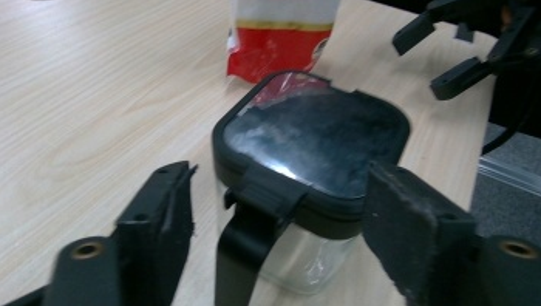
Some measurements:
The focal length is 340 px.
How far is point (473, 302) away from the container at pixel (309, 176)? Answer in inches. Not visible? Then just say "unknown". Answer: 2.6 in
